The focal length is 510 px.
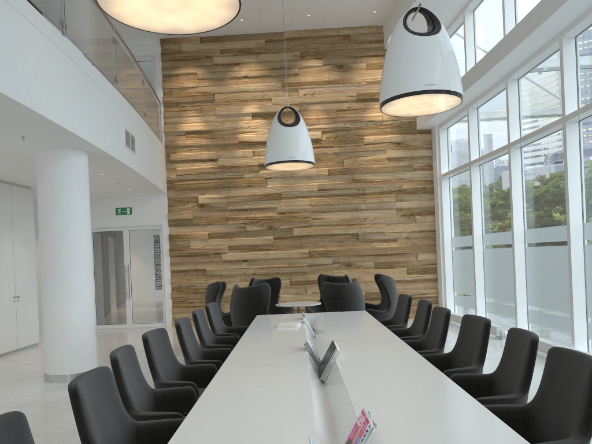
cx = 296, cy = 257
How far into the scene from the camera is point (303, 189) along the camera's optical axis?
1177cm

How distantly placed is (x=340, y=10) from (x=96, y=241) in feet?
24.9

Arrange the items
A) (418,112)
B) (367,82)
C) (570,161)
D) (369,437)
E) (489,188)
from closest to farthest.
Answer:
(369,437)
(418,112)
(570,161)
(489,188)
(367,82)

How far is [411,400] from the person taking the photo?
8.92 feet

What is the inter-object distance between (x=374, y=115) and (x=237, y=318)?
637 centimetres

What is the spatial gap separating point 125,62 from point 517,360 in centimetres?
783

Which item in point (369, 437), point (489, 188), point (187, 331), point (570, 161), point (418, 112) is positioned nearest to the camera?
point (369, 437)

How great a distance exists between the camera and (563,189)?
23.1 feet

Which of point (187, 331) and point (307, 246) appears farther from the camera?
point (307, 246)

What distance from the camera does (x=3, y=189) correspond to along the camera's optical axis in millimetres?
9144

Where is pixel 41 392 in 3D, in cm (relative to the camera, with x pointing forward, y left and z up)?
(624, 309, -165)

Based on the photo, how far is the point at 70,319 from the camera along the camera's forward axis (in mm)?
6762

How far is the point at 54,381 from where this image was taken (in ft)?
22.1

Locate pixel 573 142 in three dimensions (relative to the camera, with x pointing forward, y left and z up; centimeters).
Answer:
(664, -359, 149)

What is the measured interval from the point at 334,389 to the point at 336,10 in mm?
9702

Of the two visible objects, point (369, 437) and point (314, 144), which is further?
point (314, 144)

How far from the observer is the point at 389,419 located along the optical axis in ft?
7.95

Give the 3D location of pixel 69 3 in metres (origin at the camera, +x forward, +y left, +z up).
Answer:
(6.25, 2.76, 3.09)

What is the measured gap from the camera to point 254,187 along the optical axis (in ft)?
38.8

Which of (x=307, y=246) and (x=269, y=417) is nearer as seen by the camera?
(x=269, y=417)

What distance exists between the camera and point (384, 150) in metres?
11.7

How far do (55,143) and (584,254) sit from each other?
695 cm

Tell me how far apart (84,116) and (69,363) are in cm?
320
